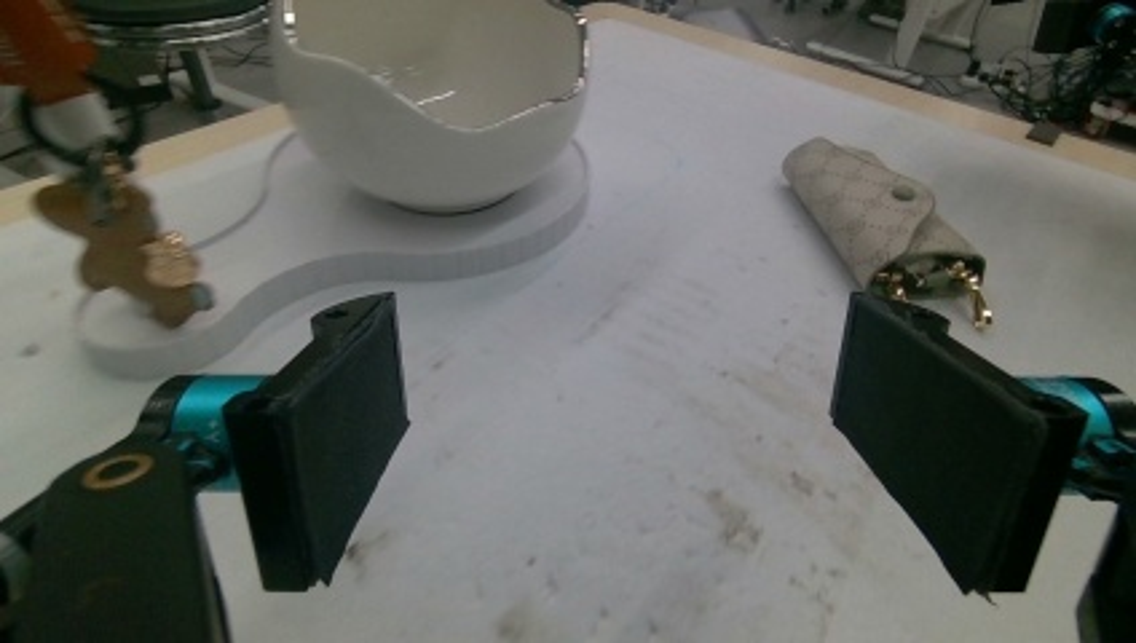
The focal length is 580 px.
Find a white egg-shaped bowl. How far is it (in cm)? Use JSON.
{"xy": [432, 87], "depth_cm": 31.2}
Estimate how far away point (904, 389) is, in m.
0.086
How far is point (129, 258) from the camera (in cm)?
19.0
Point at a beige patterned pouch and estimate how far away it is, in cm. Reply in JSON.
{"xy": [904, 253], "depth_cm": 26.4}
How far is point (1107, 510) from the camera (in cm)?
20.2
